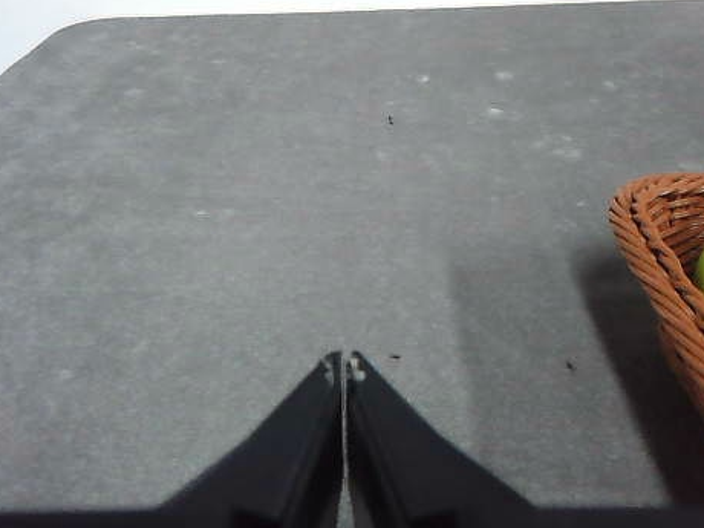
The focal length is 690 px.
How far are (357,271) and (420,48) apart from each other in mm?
343

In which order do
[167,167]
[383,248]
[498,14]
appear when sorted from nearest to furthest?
[383,248]
[167,167]
[498,14]

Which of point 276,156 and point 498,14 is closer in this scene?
point 276,156

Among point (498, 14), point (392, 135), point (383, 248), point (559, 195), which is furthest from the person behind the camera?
point (498, 14)

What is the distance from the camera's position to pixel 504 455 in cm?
26.0

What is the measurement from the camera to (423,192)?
417 mm

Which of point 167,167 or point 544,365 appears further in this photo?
point 167,167

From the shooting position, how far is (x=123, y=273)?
36.0cm

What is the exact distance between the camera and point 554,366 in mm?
296

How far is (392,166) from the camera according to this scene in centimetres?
44.3

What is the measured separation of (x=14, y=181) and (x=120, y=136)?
8.0cm

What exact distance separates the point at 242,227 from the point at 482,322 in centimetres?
14.9

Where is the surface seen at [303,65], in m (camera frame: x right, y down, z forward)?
(-0.042, -0.174, 0.600)

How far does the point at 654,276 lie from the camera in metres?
0.24

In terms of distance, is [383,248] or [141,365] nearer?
[141,365]

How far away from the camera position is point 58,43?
68.2 centimetres

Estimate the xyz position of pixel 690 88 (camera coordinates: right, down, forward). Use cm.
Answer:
(25.7, -13.4, 52.9)

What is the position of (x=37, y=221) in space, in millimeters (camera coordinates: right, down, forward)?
(-183, -25, 404)

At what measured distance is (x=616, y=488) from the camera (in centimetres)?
24.8

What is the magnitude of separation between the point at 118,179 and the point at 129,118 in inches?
3.82

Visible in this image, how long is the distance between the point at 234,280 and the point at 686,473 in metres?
0.21

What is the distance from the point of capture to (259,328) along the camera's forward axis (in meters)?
0.32
